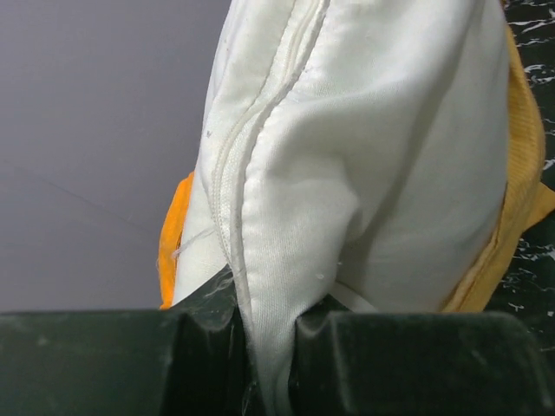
**What distance is there between pixel (65, 159) and pixel (47, 178) (cm)? Digits only.**
4.3

**How far away does pixel (47, 178) sit from the point where this was shot (cm)? Digits only.**
56.5

**Compute the depth of pixel (141, 190) in camera coordinates. Answer in cm. Digits only.**
67.5

**Estimate the camera's range to pixel (33, 133). Answer in cm. Digits only.**
54.3

**Checking: how far is pixel (142, 63) from my camera right now (cm)? Digits only.**
63.3

**Work out how far pixel (199, 14) is from the camera's viewpoint. Answer in cm. Digits only.**
68.9

